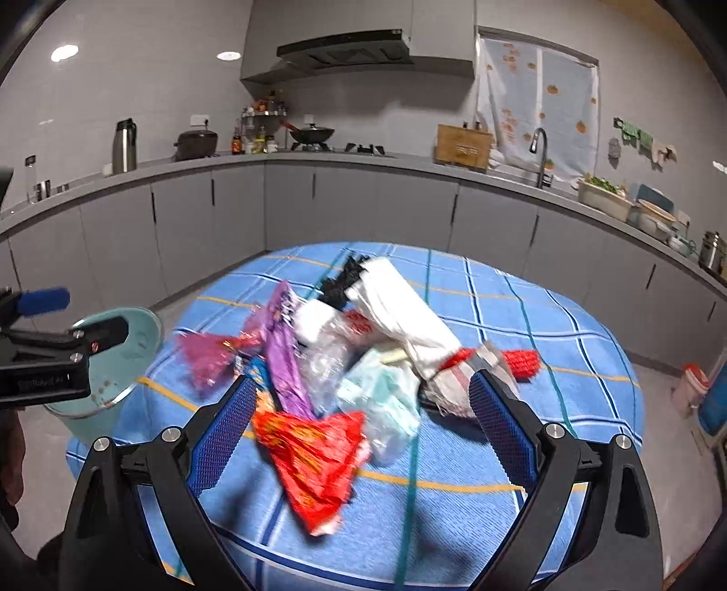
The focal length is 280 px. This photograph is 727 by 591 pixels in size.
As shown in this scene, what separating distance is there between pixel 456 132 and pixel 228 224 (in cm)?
155.3

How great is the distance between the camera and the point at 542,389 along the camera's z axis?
23.7cm

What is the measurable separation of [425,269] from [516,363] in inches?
10.85

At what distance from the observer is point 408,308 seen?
23.0 cm

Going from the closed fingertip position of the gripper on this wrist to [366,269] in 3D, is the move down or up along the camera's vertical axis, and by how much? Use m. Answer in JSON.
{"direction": "up", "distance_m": 0.060}

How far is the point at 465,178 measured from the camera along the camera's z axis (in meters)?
1.220

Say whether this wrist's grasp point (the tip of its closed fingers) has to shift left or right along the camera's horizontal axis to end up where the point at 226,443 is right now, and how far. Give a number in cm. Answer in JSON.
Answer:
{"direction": "left", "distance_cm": 4.8}

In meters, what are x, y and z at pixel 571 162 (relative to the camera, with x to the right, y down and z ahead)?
(1.462, -0.935, 1.351)

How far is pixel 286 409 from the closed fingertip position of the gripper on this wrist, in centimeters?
6.9

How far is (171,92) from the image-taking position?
1.192 metres

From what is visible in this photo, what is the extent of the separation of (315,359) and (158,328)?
0.754ft

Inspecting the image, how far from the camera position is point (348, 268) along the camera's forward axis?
0.894 feet

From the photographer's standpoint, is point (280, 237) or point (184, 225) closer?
point (184, 225)

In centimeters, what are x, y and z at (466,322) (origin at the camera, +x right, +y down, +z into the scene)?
(14.3, 3.2, 35.6)

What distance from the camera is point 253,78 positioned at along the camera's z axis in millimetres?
1665

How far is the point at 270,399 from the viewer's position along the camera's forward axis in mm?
184

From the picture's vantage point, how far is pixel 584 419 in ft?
0.630

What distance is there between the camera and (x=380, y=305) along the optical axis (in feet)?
0.744

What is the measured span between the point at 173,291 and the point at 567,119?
2.773m

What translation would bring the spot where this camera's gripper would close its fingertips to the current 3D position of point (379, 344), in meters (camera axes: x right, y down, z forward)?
(0.016, 0.004, 0.110)

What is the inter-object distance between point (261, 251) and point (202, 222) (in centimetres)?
59.4

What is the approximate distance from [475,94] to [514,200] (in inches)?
36.72

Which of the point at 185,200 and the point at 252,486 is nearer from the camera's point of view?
the point at 252,486

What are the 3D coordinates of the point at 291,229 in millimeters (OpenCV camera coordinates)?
(-457, -459, 1800)

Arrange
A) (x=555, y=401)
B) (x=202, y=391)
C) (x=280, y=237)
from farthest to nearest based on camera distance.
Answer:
(x=280, y=237), (x=555, y=401), (x=202, y=391)

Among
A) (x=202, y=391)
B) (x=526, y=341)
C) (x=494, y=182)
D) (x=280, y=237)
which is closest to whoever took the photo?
(x=202, y=391)

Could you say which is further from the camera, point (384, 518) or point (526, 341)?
point (526, 341)
